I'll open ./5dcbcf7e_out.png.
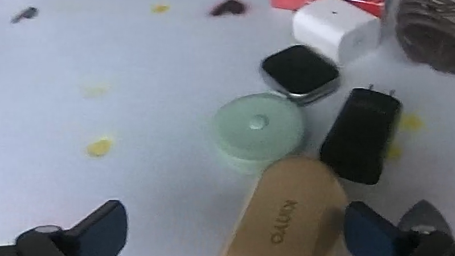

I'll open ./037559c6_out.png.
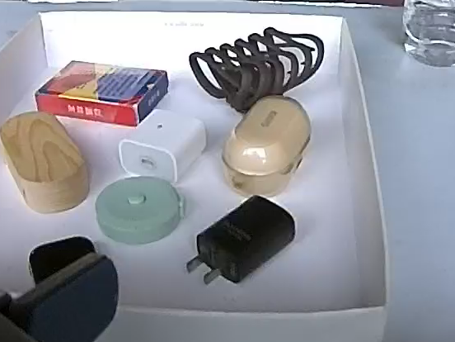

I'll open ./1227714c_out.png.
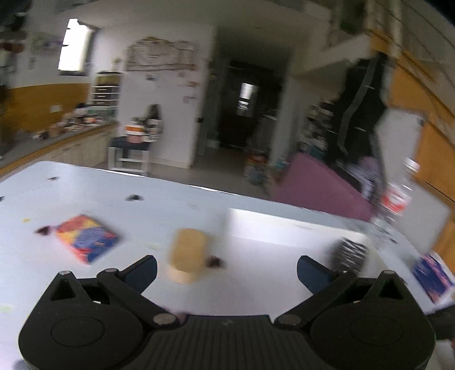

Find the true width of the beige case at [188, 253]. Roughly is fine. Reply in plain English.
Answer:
It's about 0.05 metres across.
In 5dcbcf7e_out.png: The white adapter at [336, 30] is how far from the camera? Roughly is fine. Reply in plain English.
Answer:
0.26 metres.
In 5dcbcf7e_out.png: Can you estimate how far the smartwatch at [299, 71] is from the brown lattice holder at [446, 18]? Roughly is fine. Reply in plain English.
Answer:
roughly 0.10 metres
